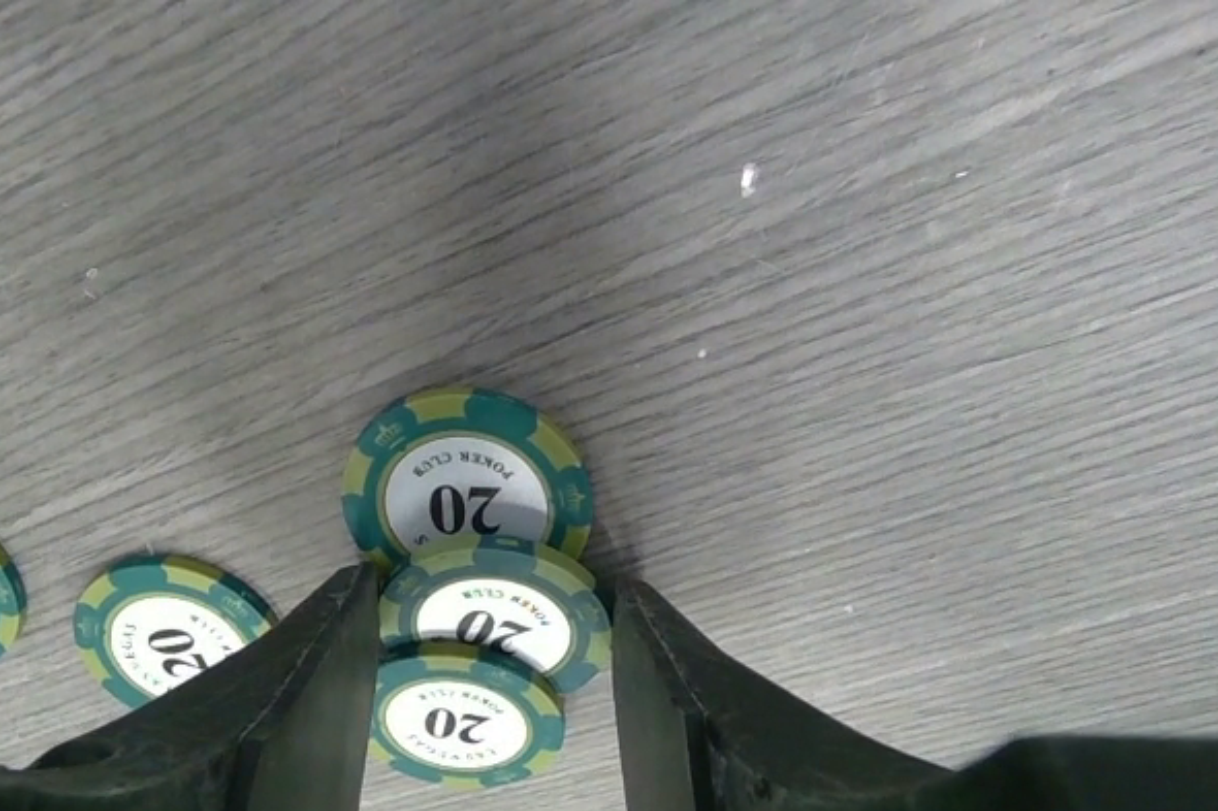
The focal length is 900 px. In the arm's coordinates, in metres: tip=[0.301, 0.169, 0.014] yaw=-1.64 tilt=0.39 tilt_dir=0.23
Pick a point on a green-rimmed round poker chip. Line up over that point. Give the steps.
Green-rimmed round poker chip: at (465, 710)
Spot straight below the gripper: (492, 599)
Offset right in the picture ~ -0.005 m
Offset up in the picture ~ -0.021 m
Picture right, in the arm's axes = (cos(yaw), sin(yaw)) = (cos(-1.64), sin(-1.64)) = (-0.069, -0.998)
Picture up, in the arm's axes = (-sin(yaw), cos(yaw)) = (0.998, -0.069)
Move = offset right * picture right + offset up * picture up = -0.005 * (-0.069, -0.998) + (-0.021) * (0.998, -0.069) = (-0.021, 0.006) m
New position = tip + move = (0.301, 0.169) + (-0.021, 0.006) = (0.280, 0.175) m
Length of the move = sqrt((-0.021)**2 + 0.006**2) = 0.022 m
Lined up to begin with (within 0.02 m)? 0.022 >= 0.02, so no
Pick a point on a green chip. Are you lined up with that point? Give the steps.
Green chip: at (168, 613)
Spot straight below the gripper: (492, 599)
Offset right in the picture ~ -0.059 m
Offset up in the picture ~ -0.009 m
Picture right, in the arm's axes = (cos(yaw), sin(yaw)) = (cos(-1.64), sin(-1.64)) = (-0.069, -0.998)
Picture up, in the arm's axes = (-sin(yaw), cos(yaw)) = (0.998, -0.069)
Move = offset right * picture right + offset up * picture up = -0.059 * (-0.069, -0.998) + (-0.009) * (0.998, -0.069) = (-0.005, 0.060) m
New position = tip + move = (0.301, 0.169) + (-0.005, 0.060) = (0.296, 0.229) m
Length of the move = sqrt((-0.005)**2 + 0.060**2) = 0.060 m
Lined up (within 0.02 m)? 0.060 >= 0.02, so no
